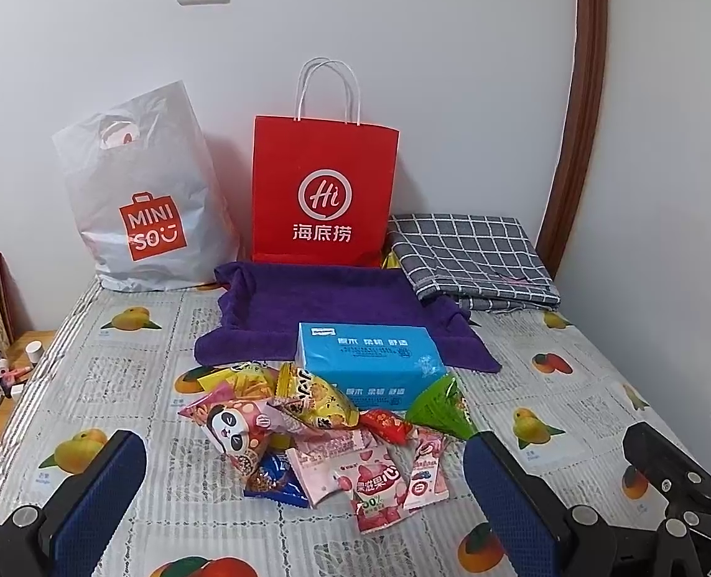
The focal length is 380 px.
**Question:** Pixel (349, 296) — depth? Measure in cm. Round it. Format: JSON
**Answer:** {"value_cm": 61}

**Question:** camera to pixel (316, 326) distance pls
Measure in cm. Round it. Format: JSON
**Answer:** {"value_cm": 43}

**Question:** How far back from the lens is pixel (555, 105)? Measure in cm. Round it. Format: JSON
**Answer:** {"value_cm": 72}

**Question:** What's the depth to pixel (252, 75)? Measure in cm. Round it. Format: JSON
**Answer:** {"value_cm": 56}

